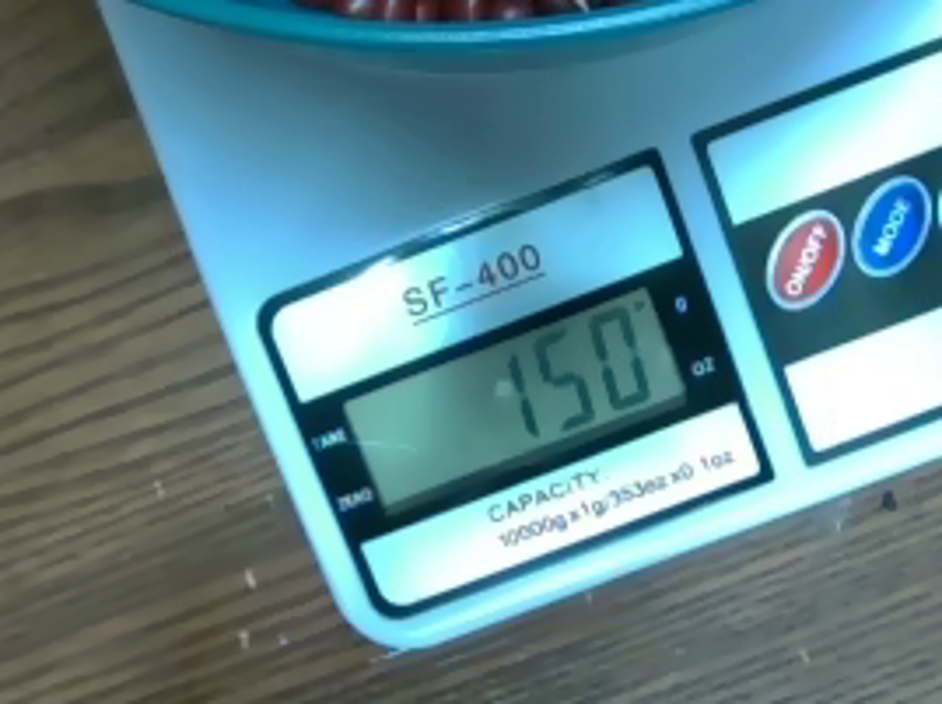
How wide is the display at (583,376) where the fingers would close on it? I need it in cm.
1.8 cm
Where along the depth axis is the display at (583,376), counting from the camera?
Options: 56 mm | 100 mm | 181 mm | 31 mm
181 mm
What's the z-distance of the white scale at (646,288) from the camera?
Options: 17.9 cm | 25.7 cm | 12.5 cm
17.9 cm
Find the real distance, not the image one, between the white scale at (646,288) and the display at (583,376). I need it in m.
0.017 m
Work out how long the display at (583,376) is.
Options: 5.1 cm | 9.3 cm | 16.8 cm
5.1 cm
